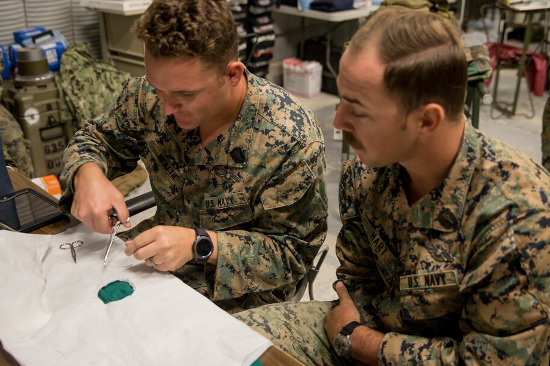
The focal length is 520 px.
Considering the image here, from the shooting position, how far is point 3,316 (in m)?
0.94

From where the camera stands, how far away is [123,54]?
3.63 meters

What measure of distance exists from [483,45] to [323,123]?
161cm

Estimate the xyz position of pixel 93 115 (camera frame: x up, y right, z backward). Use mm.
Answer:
(405, -1083, -3125)

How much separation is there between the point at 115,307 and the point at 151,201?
21.8 inches

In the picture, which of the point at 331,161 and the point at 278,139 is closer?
the point at 278,139

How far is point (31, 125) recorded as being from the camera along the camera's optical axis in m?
3.06

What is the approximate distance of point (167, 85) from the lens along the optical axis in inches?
45.5

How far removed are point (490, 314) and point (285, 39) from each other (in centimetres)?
462

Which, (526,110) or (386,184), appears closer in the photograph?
(386,184)

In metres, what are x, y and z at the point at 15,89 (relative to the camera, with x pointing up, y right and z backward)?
(0.56, -1.55, -3.13)

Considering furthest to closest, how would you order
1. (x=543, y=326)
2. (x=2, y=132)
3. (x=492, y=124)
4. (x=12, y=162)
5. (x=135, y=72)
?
(x=492, y=124) > (x=135, y=72) > (x=2, y=132) > (x=12, y=162) > (x=543, y=326)

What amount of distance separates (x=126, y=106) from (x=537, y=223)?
3.54 feet

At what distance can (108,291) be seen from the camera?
1.02m

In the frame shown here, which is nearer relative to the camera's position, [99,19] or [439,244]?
[439,244]

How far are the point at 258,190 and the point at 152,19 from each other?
1.50 feet

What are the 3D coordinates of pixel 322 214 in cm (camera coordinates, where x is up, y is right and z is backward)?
(-8, 12, -129)

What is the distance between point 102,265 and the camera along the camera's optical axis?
1.10 meters

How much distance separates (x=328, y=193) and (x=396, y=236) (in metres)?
2.18

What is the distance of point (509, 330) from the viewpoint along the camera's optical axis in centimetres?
85

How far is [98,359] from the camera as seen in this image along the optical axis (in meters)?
0.86

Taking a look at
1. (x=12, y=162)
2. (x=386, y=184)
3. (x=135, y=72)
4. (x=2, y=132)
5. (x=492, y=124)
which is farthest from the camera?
(x=492, y=124)

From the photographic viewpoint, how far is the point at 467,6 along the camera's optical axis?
701cm
